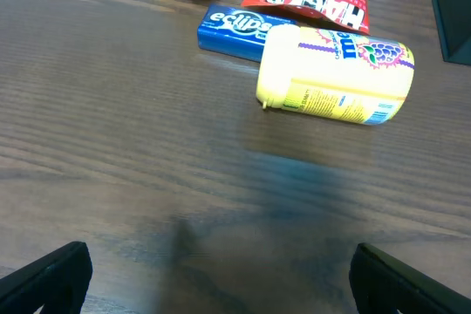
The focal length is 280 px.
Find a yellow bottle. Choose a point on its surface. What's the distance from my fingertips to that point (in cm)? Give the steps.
Where the fingertips would meet: pixel (216, 257), depth ≈ 9.5 cm
Yellow bottle: pixel (335, 74), depth ≈ 17.4 cm
Forward = object depth - fingertip depth = 17.4 - 9.5 = 7.9 cm
Right of the fingertips ≈ 7.3 cm
Down from the fingertips ≈ -8.5 cm
Total distance = √(forward² + right² + down²) = √(7.9² + 7.3² + (-8.5)²) = 13.7 cm
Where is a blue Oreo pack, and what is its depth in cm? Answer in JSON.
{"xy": [232, 30], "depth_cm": 23.0}
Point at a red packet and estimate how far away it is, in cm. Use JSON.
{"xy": [344, 12], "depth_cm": 24.6}
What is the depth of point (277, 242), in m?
0.17
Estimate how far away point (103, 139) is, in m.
0.21
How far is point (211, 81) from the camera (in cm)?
23.2
